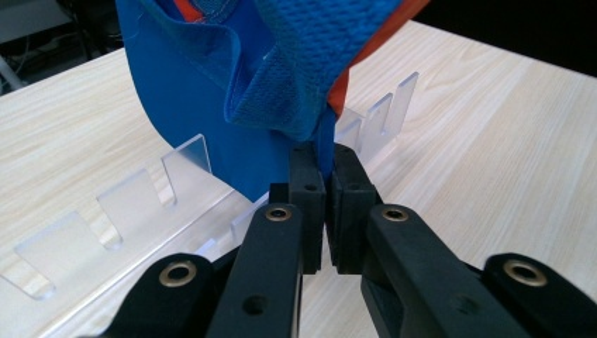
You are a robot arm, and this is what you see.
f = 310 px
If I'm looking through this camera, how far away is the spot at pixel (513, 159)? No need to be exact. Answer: 265 mm.
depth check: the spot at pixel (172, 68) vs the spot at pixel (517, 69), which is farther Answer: The spot at pixel (517, 69).
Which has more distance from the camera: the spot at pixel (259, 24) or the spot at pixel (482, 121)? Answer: The spot at pixel (482, 121).
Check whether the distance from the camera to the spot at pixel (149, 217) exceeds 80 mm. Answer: Yes.
